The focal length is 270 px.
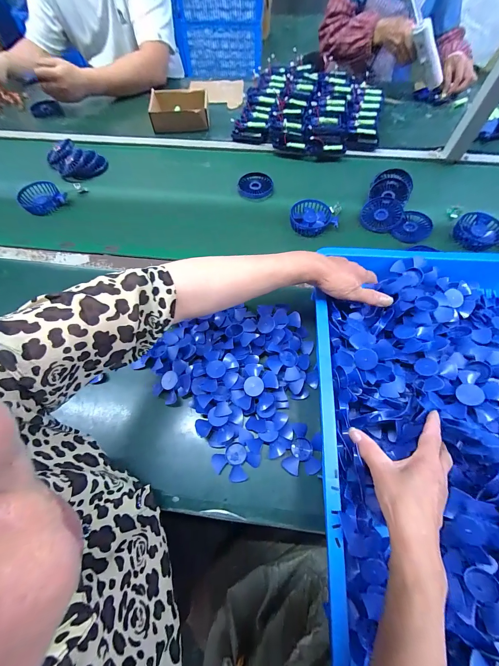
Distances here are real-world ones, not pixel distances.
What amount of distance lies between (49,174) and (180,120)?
0.374 metres

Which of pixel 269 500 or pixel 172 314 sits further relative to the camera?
pixel 269 500

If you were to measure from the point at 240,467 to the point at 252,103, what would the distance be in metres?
0.981

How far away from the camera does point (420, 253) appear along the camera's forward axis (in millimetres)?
469

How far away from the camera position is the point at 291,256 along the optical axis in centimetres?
38.1

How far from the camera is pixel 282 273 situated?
1.215 ft

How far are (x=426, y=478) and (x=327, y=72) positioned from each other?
3.596 ft

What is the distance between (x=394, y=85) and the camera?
0.889 m

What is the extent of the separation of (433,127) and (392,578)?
3.490 ft

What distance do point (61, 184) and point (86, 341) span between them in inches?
25.41

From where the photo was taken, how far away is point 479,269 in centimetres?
49.6

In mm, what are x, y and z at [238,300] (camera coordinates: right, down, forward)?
(-16, -46, 381)

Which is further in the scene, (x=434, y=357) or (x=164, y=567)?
(x=434, y=357)

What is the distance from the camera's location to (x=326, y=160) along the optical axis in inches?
28.73

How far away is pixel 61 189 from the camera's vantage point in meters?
0.672

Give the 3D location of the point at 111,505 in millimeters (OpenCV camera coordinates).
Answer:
(-146, 183, 287)

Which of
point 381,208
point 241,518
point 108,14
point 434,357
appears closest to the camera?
point 241,518

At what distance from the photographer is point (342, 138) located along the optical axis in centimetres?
71.3

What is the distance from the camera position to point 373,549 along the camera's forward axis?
1.070 ft

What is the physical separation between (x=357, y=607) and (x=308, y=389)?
0.863ft

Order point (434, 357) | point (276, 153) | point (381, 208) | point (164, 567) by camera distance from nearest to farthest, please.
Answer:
point (164, 567), point (434, 357), point (381, 208), point (276, 153)

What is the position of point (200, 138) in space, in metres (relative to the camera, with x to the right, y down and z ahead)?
(-0.140, -0.553, 0.769)

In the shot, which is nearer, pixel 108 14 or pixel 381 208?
pixel 381 208
